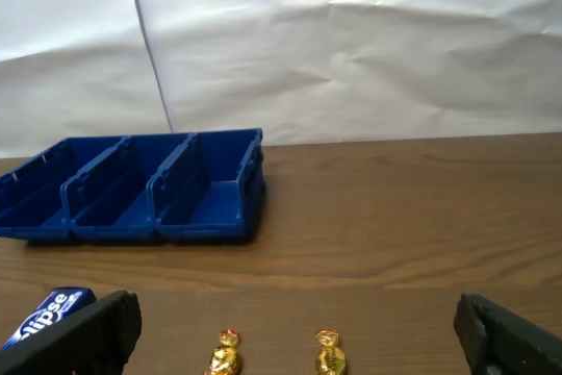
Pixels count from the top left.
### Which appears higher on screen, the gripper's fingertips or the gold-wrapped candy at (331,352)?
the gripper's fingertips

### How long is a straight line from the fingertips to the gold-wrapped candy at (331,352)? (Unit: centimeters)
18.0 cm

